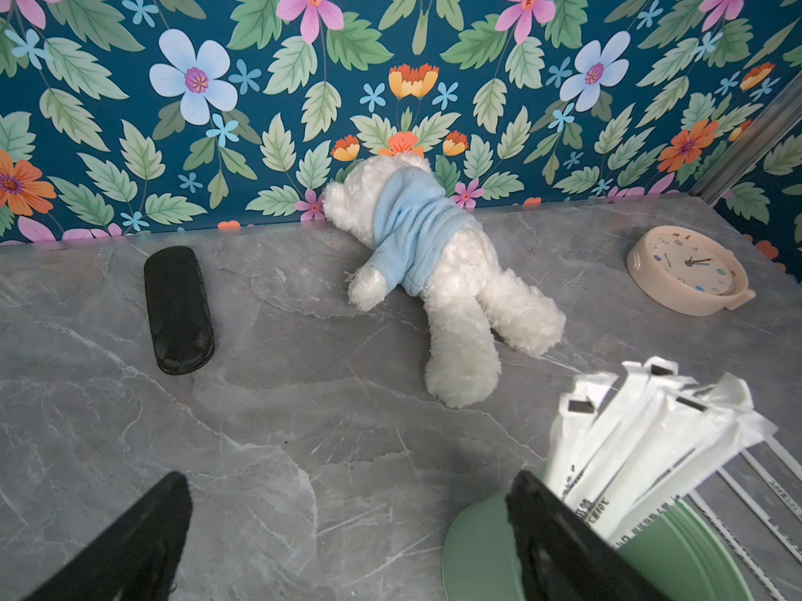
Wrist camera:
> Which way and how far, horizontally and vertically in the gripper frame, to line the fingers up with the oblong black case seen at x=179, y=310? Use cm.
It's 19.0 cm left and 10.0 cm down in the gripper's frame.
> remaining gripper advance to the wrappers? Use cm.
Around 5.2 cm to go.
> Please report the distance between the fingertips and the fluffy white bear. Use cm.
29.6 cm away.
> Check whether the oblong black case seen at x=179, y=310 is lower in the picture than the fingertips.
No.
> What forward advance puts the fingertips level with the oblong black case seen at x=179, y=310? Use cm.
26.7 cm in the pointing direction.
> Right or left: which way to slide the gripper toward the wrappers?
Should be right.
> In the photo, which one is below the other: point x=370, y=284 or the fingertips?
In the photo, the fingertips are below point x=370, y=284.
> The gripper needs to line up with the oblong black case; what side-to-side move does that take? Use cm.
Probably 19.0 cm left.
